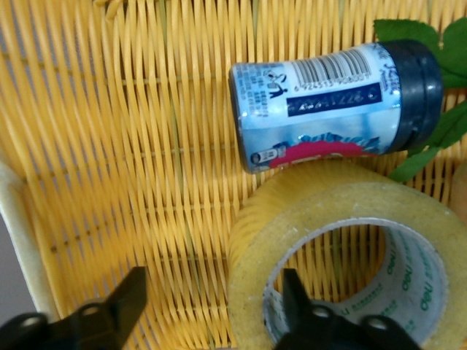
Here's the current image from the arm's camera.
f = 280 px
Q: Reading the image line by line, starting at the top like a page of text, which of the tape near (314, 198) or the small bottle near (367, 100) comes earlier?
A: The small bottle
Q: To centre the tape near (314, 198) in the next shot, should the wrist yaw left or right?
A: Right
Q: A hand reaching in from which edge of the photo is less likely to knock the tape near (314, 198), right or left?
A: Left
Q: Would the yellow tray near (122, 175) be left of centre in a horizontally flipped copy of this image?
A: No
